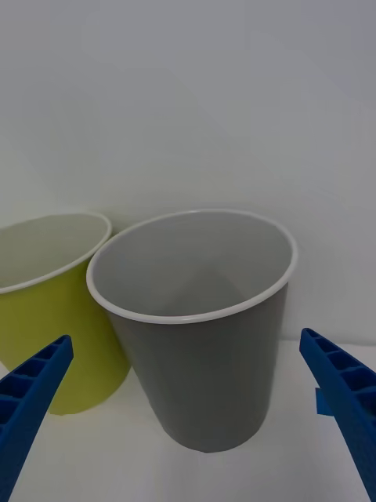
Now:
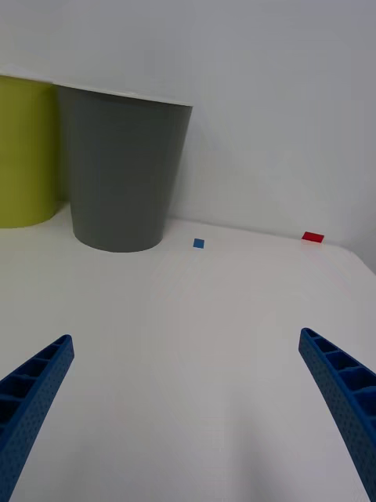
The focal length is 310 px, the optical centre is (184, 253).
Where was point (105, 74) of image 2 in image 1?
[154, 194]
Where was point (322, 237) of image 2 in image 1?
out of view
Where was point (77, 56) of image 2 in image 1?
[116, 180]
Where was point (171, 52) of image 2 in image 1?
[237, 148]
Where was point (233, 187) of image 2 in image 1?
[358, 297]
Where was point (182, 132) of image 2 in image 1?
[282, 305]
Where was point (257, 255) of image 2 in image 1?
out of view
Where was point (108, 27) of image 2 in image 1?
[145, 138]
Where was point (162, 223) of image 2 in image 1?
[267, 396]
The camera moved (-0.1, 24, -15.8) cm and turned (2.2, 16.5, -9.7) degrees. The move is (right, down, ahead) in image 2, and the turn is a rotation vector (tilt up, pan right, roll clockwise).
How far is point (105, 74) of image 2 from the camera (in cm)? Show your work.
Same point in image 1: (154, 194)
Lens distortion: small
Without the rotation = (154, 194) rotated by (-2.2, -16.5, 9.7) degrees = (70, 190)
Disparity in y = 190 - 74 = 116 px
Pixels from centre = 190 - 253 = -63 px
Depth = (focal length * move down - pixels from centre * move ahead) / disparity = (310 * 24 - (-63) * (-15.8)) / 116 = (7440 - 995.4) / 116 = 6444.6 / 116 = 55.6 cm
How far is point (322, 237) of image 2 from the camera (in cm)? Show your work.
Same point in image 1: out of view, so can't triangulate
Depth by eye ≈ 65.7 cm
